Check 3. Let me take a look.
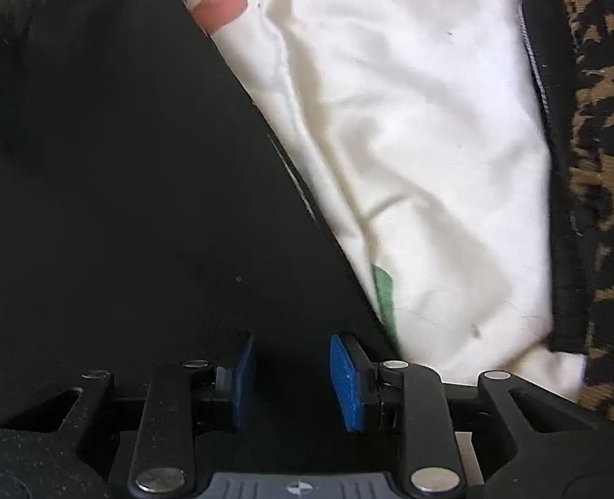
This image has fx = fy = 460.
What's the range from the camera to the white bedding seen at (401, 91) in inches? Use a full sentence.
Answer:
Looking through the camera, the white bedding seen at (401, 91) is about 8.3 in away.
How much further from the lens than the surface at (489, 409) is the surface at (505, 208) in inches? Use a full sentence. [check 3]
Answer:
The camera's distance to the surface at (505, 208) is greater than its distance to the surface at (489, 409) by 3.6 in.
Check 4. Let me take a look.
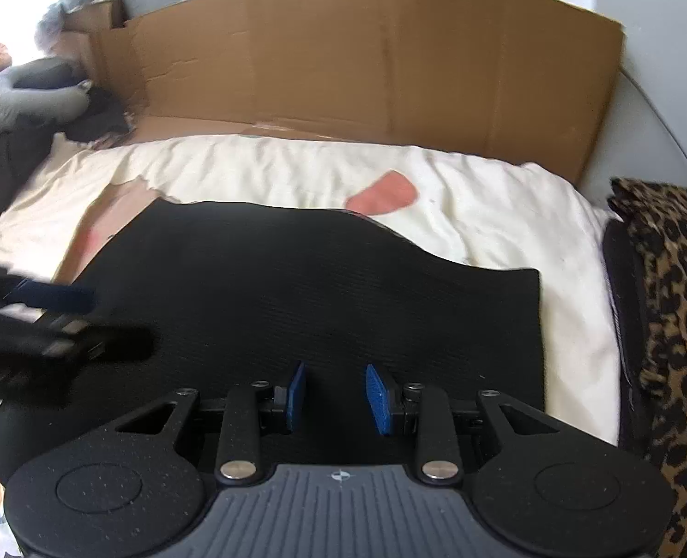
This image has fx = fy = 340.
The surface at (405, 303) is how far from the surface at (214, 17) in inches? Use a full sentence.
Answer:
Taking depth into account, the surface at (214, 17) and the surface at (405, 303) are 18.8 in apart.
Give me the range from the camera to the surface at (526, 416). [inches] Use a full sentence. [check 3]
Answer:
Measured from the camera, the surface at (526, 416) is 3.1 in away.
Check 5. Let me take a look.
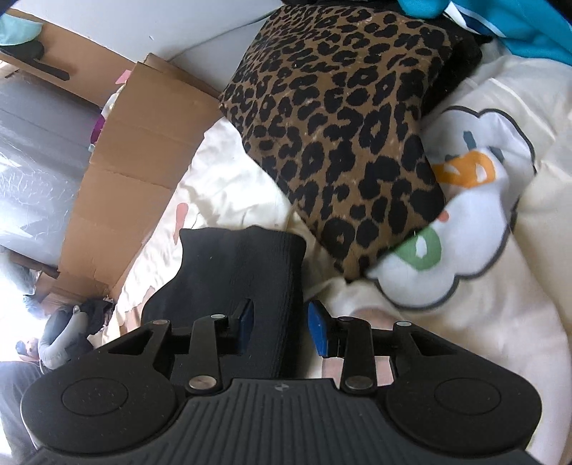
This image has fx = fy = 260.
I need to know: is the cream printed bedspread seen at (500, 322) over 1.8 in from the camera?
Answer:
yes
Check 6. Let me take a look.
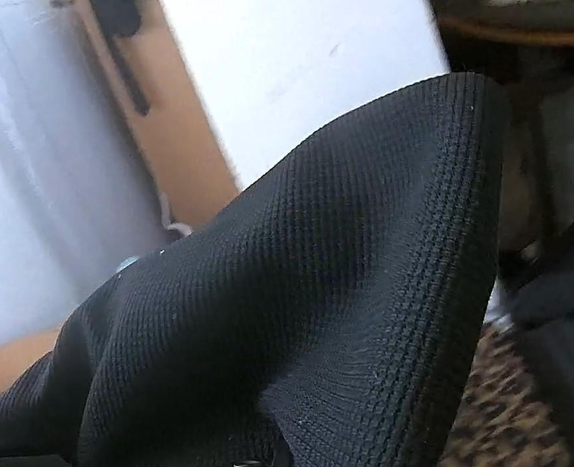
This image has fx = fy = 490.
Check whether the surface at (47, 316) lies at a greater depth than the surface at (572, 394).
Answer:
yes
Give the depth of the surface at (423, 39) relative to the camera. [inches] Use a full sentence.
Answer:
The depth of the surface at (423, 39) is 16.8 in.
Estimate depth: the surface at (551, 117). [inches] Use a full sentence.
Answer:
From the lens, the surface at (551, 117) is about 23.3 in away.
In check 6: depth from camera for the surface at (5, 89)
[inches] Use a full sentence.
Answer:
The camera sees the surface at (5, 89) at a depth of 25.0 in.
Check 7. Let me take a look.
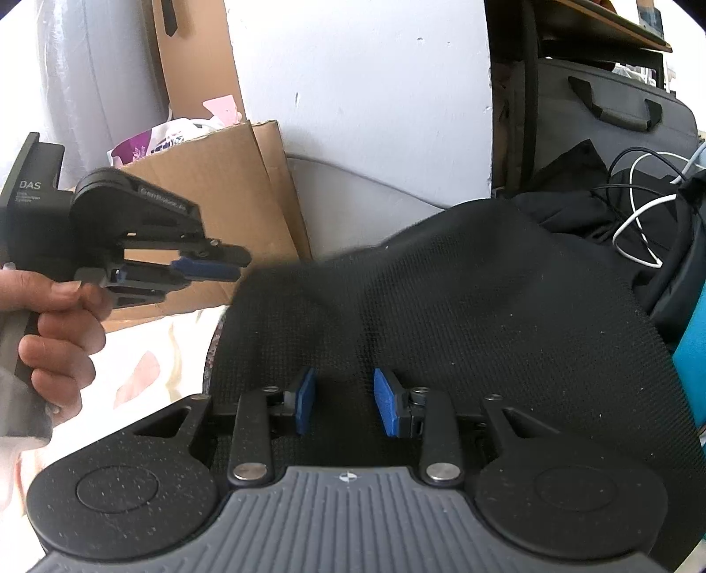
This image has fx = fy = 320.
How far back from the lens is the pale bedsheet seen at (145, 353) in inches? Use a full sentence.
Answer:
The pale bedsheet seen at (145, 353) sits 12.6 in from the camera.
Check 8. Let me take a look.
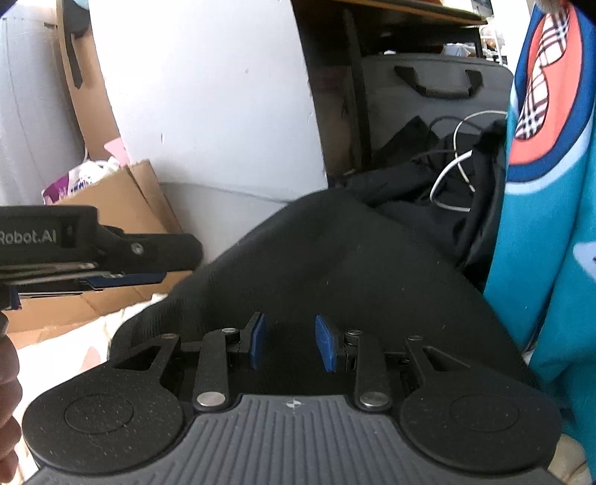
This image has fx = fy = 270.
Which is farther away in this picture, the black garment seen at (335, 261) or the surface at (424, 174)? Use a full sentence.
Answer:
Comparing the surface at (424, 174) and the black garment seen at (335, 261), the more distant object is the surface at (424, 174).
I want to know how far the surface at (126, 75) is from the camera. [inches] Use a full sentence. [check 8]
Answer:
The z-distance from the camera to the surface at (126, 75) is 9.0 in.
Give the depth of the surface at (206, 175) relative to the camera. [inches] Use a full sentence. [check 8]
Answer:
Along the camera's viewing axis, the surface at (206, 175) is 12.5 in out.
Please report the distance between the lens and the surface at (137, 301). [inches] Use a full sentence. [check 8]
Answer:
Relative to the camera, the surface at (137, 301) sits at a depth of 14.9 in.
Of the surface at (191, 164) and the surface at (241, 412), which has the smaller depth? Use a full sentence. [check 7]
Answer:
Comparing how far the surface at (191, 164) and the surface at (241, 412) are from the camera, the nearer is the surface at (241, 412).
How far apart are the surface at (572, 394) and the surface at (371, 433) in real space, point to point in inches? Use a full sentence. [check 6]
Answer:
Taking depth into account, the surface at (572, 394) and the surface at (371, 433) are 16.8 in apart.
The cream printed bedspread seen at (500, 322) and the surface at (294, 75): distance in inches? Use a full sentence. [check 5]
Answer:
The actual distance between the cream printed bedspread seen at (500, 322) and the surface at (294, 75) is close to 9.5 in.
